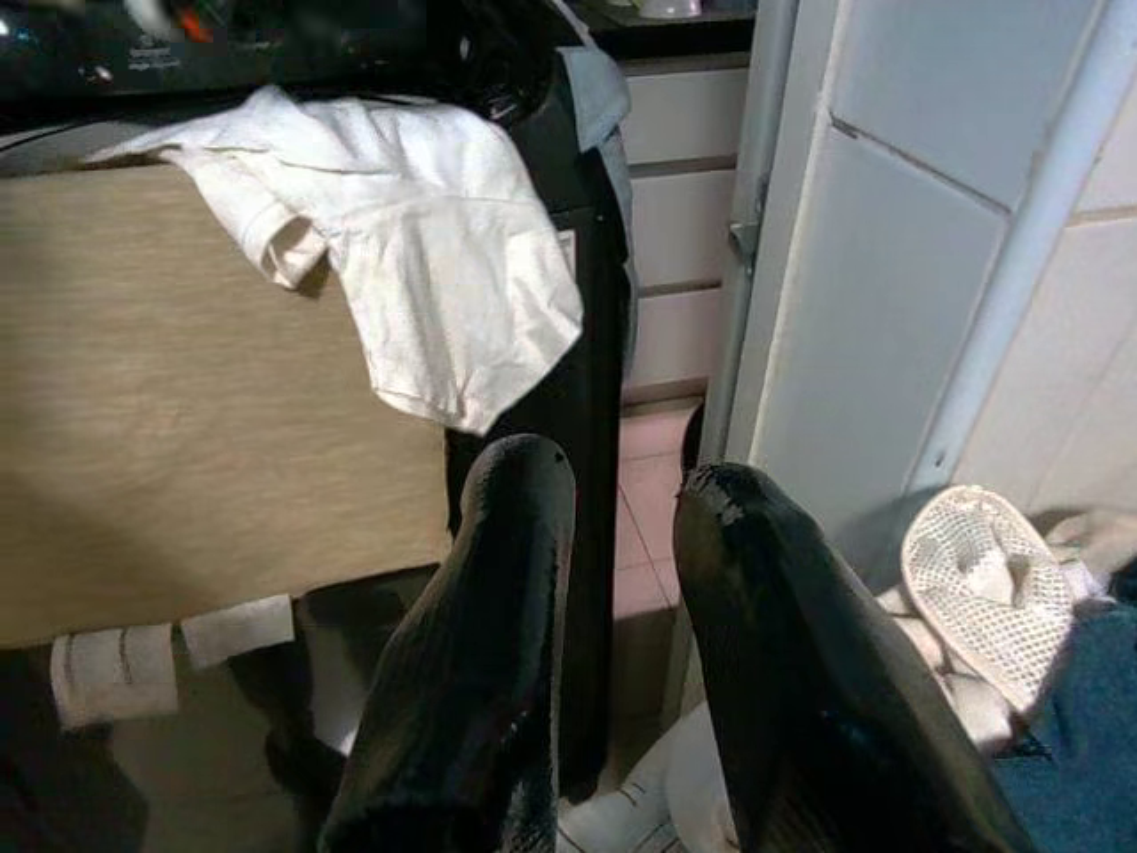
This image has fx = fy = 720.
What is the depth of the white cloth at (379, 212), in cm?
34.9
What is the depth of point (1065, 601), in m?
0.244
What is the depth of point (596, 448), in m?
0.493
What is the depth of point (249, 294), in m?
0.371
